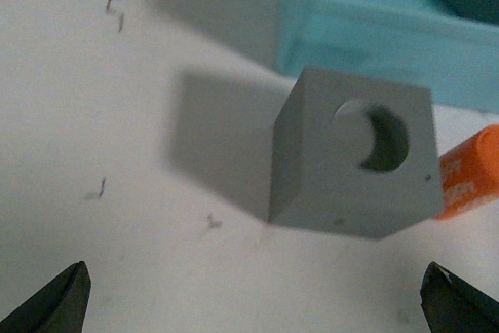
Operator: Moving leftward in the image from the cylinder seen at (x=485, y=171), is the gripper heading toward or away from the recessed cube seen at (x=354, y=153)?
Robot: Toward.
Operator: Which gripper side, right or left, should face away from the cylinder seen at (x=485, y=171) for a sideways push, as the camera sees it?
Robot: Left.
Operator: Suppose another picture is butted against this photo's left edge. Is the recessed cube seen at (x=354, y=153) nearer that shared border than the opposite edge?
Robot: No.
